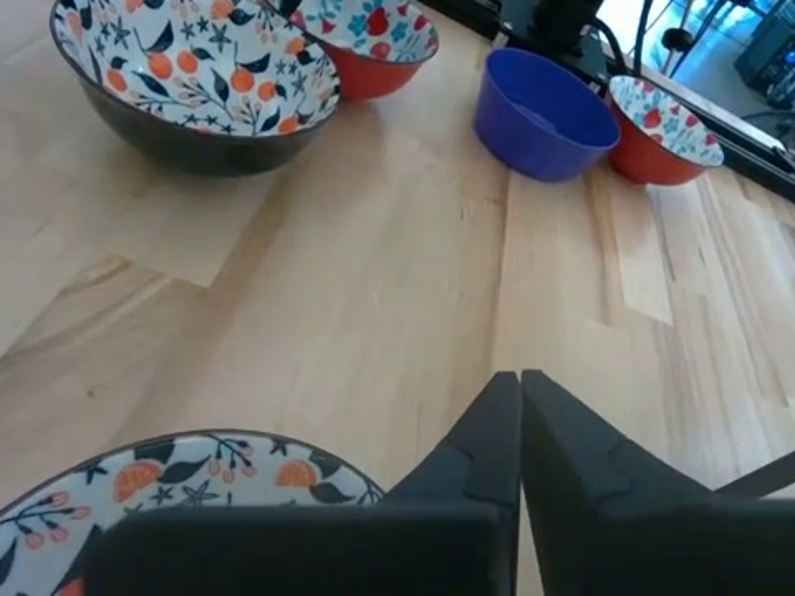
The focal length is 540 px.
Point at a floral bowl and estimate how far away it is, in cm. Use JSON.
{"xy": [207, 80], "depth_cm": 29.2}
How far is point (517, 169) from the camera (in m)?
0.404
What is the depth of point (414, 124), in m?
0.386
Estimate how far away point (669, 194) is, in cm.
50.3
